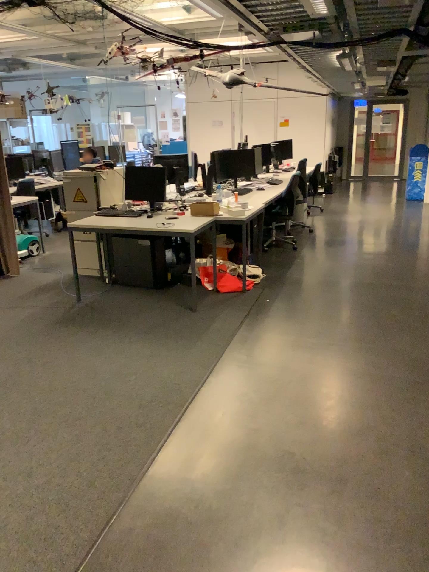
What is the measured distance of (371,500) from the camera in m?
1.98

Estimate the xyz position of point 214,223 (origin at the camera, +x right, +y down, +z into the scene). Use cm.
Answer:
(1, -53, 448)

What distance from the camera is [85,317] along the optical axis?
4.01 metres

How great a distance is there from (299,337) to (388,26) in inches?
86.4

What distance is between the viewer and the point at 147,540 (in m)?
1.83

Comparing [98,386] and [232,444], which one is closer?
[232,444]

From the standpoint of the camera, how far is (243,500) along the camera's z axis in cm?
200

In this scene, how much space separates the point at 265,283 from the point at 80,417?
258cm

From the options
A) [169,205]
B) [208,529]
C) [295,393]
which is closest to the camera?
[208,529]

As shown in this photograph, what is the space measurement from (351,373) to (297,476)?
3.37ft

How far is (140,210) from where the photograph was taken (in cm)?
478

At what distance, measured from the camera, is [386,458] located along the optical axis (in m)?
2.22

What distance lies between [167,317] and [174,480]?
76.9 inches

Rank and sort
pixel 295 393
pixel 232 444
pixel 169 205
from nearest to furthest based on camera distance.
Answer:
pixel 232 444 < pixel 295 393 < pixel 169 205

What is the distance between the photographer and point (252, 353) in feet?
10.9

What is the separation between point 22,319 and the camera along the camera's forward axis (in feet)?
13.1

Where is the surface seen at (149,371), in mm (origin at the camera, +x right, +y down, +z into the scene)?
(-417, 595, 3104)

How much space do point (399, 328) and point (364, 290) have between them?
0.87 m

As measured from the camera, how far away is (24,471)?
2.20 m

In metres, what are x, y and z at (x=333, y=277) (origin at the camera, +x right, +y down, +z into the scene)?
(1.21, -0.03, 4.84)

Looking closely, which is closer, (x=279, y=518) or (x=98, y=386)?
(x=279, y=518)

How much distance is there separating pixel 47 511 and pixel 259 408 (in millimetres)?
1192

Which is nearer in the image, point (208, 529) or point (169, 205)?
point (208, 529)
